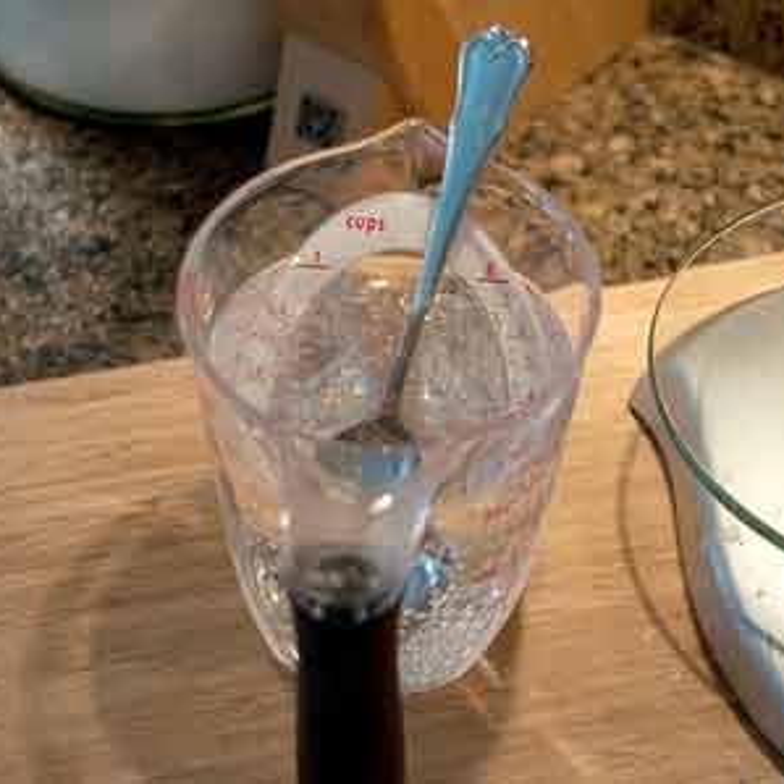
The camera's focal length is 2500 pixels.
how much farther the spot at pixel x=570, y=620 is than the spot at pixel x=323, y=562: 18 centimeters
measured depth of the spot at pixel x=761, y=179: 92 centimeters
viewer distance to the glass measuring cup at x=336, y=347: 71 centimeters
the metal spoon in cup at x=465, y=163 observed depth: 65 centimeters
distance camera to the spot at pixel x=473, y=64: 66 centimeters
